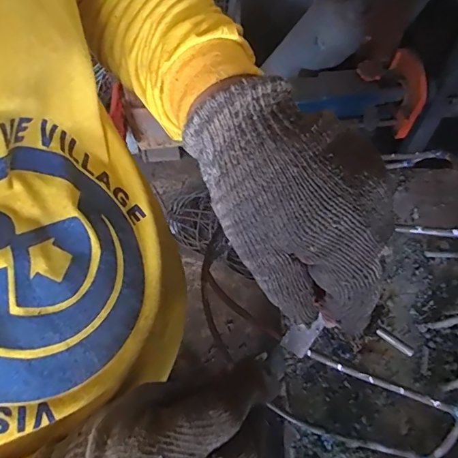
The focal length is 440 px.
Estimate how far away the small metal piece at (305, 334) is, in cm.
27.5
